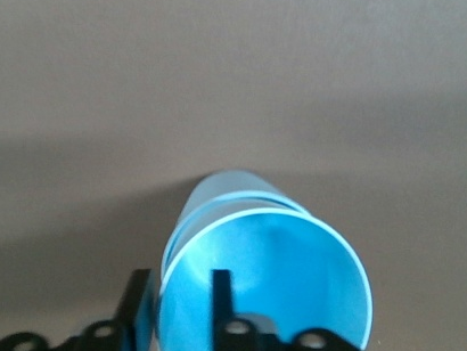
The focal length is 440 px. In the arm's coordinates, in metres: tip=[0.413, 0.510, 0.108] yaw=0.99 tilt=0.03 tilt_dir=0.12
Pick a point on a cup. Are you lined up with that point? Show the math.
Cup: at (298, 276)
Where the gripper would land: (188, 208)
Gap right in the picture ≈ 0.053 m
Gap up in the picture ≈ -0.018 m
Picture right, in the arm's axes = (cos(yaw), sin(yaw)) = (cos(0.99), sin(0.99)) = (0.549, 0.836)
Picture up, in the arm's axes = (-sin(yaw), cos(yaw)) = (-0.836, 0.549)
Move = gap right * picture right + gap up * picture up = 0.053 * (0.549, 0.836) + (-0.018) * (-0.836, 0.549) = (0.044, 0.034) m
New position = tip + move = (0.413, 0.510) + (0.044, 0.034) = (0.457, 0.544) m
Length of the move = sqrt(0.044^2 + 0.034^2) = 0.056 m
Lined up (within 0.02 m)? 0.056 >= 0.02, so no
